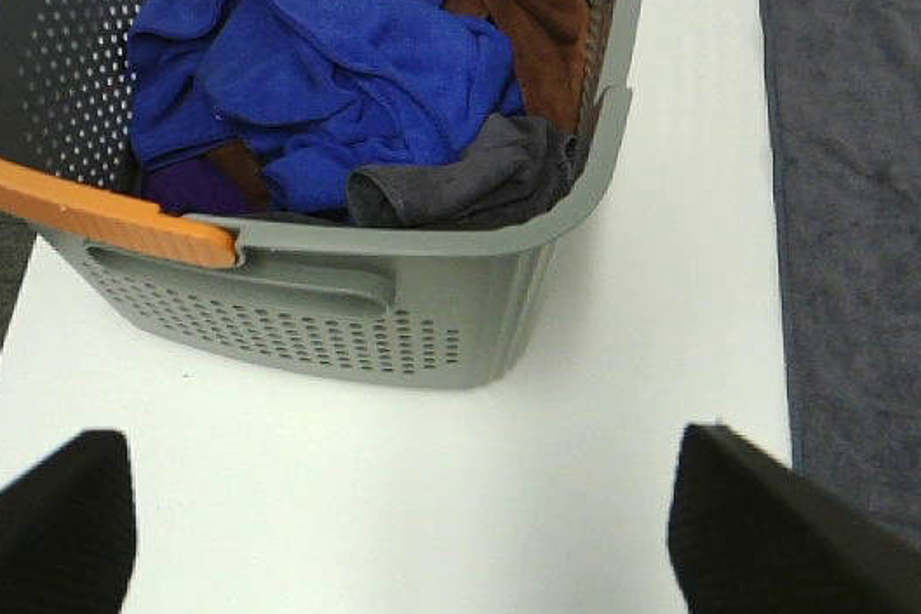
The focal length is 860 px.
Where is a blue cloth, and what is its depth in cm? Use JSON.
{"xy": [295, 35], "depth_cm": 45.5}
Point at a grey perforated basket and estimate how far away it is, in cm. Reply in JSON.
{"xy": [373, 305], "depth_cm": 33.4}
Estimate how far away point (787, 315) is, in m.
0.463
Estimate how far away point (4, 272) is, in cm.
122.8
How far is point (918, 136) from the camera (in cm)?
50.9
